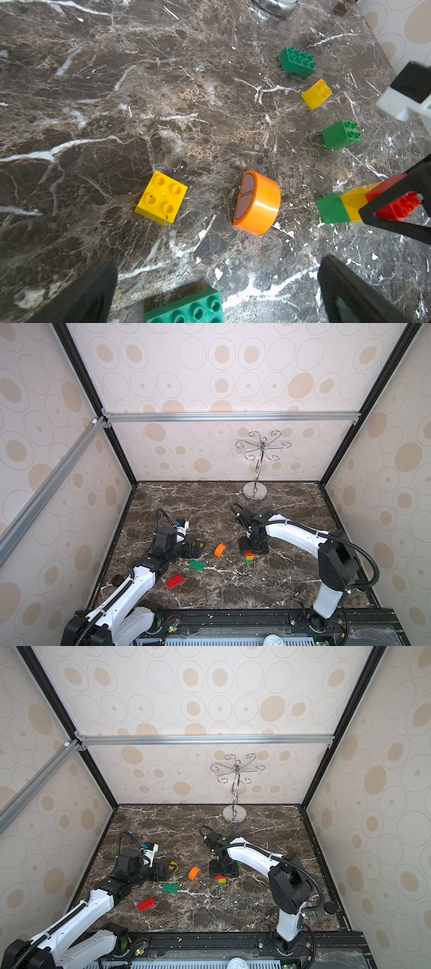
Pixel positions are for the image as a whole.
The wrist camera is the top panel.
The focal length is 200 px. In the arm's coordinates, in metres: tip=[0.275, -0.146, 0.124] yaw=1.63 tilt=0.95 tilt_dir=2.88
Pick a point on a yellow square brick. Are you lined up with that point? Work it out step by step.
Yellow square brick: at (162, 198)
Spot straight below the gripper: (165, 257)
Gap right in the picture: about -0.015 m
Gap up in the picture: about 0.043 m
Picture right, in the arm's axes = (cos(yaw), sin(yaw)) = (cos(1.63), sin(1.63)) = (-0.059, 0.998)
Picture up, in the arm's axes = (-sin(yaw), cos(yaw)) = (-0.998, -0.059)
Move = gap right * picture right + gap up * picture up = -0.015 * (-0.059, 0.998) + 0.043 * (-0.998, -0.059) = (-0.042, -0.018) m
New position = tip + move = (0.275, -0.146) + (-0.042, -0.018) = (0.233, -0.164) m
Length of the move = sqrt((-0.042)^2 + (-0.018)^2) = 0.046 m
Lined up (within 0.02 m)? 0.046 >= 0.02, so no
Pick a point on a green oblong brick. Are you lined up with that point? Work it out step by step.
Green oblong brick: at (186, 314)
Spot straight below the gripper: (165, 257)
Gap right in the picture: about 0.017 m
Gap up in the picture: about -0.039 m
Picture right, in the arm's axes = (cos(yaw), sin(yaw)) = (cos(1.63), sin(1.63)) = (-0.059, 0.998)
Picture up, in the arm's axes = (-sin(yaw), cos(yaw)) = (-0.998, -0.059)
Move = gap right * picture right + gap up * picture up = 0.017 * (-0.059, 0.998) + (-0.039) * (-0.998, -0.059) = (0.038, 0.019) m
New position = tip + move = (0.275, -0.146) + (0.038, 0.019) = (0.313, -0.127) m
Length of the move = sqrt(0.038^2 + 0.019^2) = 0.042 m
Lined up (within 0.02 m)? 0.042 >= 0.02, so no
